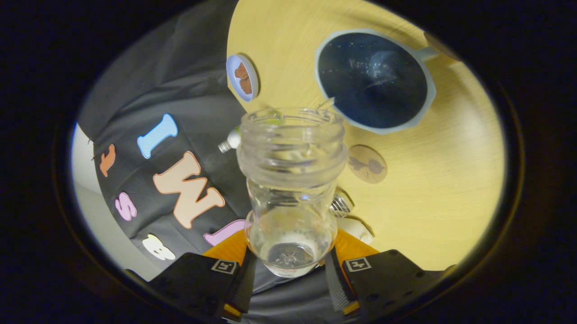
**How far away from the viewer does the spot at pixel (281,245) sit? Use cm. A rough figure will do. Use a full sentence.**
The distance between the lens and the spot at pixel (281,245) is 9 cm.

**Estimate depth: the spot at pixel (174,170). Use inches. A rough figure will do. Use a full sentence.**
The spot at pixel (174,170) is at a depth of 23 in.

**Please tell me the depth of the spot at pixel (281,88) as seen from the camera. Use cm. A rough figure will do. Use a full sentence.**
In camera coordinates, the spot at pixel (281,88) has a depth of 31 cm.

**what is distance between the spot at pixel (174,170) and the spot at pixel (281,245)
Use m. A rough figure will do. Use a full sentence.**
In the real scene, the spot at pixel (174,170) and the spot at pixel (281,245) are separated by 0.77 m, point to point.

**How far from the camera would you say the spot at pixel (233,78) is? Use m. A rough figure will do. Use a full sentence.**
The depth of the spot at pixel (233,78) is 0.40 m.

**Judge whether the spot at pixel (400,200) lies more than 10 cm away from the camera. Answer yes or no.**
yes

